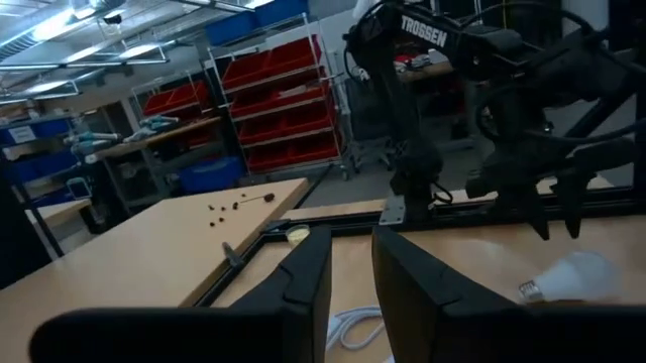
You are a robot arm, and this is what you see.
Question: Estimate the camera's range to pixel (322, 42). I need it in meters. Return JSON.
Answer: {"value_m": 3.38}

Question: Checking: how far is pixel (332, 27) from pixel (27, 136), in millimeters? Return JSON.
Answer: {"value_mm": 3993}

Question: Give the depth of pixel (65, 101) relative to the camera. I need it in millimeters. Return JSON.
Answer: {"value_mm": 4954}

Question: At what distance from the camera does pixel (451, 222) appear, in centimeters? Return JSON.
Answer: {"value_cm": 62}

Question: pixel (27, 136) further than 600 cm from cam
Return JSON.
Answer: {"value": false}

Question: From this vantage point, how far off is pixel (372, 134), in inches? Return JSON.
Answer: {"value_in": 138}

